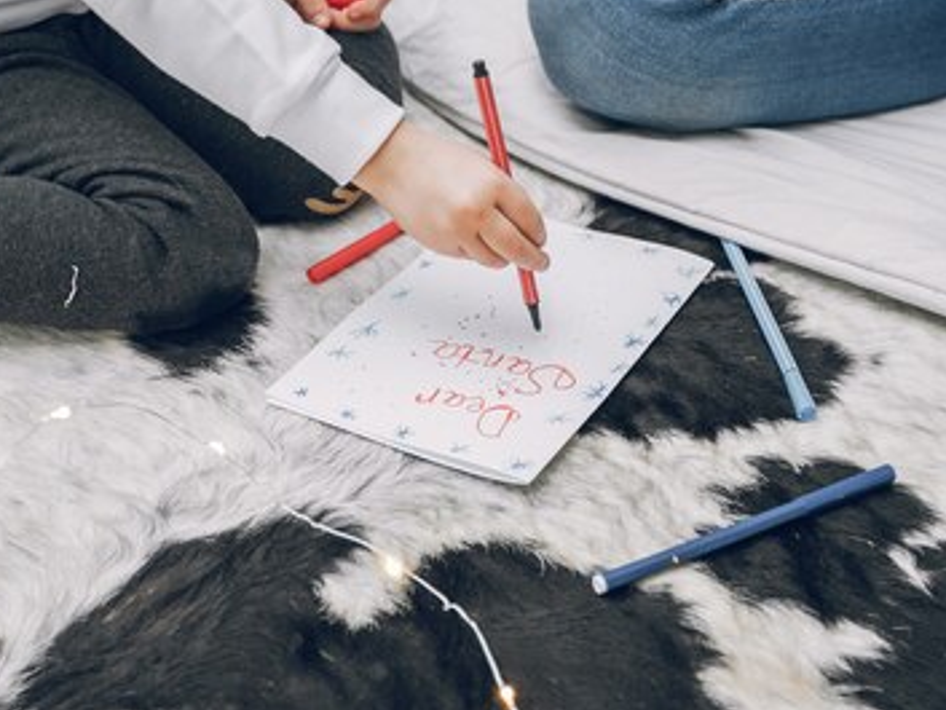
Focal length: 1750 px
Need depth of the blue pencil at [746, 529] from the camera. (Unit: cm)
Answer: 75.0
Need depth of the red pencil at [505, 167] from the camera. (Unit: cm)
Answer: 85.8
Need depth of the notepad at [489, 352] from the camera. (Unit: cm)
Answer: 83.3
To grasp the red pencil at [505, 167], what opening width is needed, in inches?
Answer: 0.3
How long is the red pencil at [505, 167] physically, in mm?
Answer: 132
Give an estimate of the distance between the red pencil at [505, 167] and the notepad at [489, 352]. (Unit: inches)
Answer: 3.7
